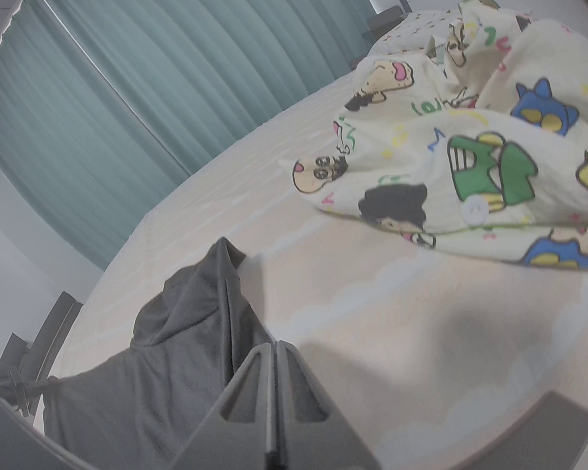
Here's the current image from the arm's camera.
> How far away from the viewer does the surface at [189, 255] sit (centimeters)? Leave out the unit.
25.5
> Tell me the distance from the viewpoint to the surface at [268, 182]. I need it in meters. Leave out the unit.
0.285
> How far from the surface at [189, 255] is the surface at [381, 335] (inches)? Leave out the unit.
10.0
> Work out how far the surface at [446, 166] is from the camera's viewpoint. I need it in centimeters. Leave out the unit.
8.4
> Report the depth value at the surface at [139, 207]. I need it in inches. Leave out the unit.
54.0
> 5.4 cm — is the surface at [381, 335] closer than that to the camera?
no
